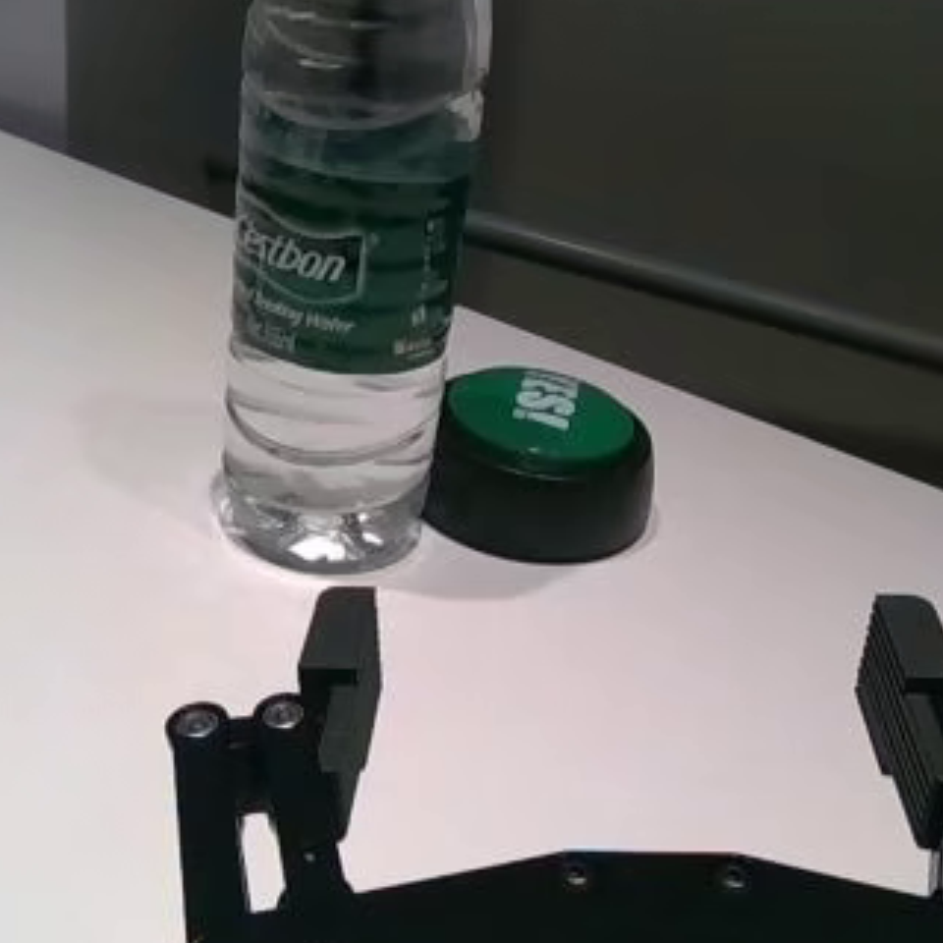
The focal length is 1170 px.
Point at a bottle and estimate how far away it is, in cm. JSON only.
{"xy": [372, 13], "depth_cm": 27.5}
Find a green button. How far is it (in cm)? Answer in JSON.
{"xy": [543, 416], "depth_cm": 39.2}
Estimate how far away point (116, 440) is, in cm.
40.2
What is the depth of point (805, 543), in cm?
42.4
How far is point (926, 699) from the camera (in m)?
0.156
